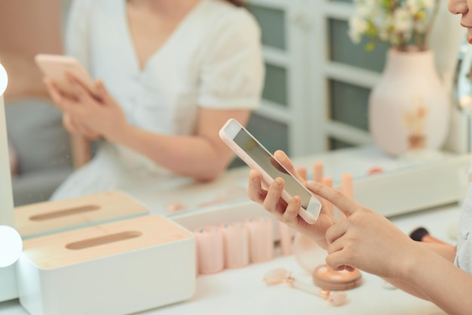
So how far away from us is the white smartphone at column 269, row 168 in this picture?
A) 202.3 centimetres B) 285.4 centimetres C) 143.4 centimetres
C
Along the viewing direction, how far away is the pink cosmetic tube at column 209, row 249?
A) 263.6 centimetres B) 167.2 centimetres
B
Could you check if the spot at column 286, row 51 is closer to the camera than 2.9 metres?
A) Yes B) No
A
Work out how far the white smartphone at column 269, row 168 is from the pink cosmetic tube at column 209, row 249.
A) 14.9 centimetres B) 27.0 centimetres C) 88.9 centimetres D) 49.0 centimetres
B
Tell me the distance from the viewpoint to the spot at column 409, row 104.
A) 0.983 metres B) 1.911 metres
B
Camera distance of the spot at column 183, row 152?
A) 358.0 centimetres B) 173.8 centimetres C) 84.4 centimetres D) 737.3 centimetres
B
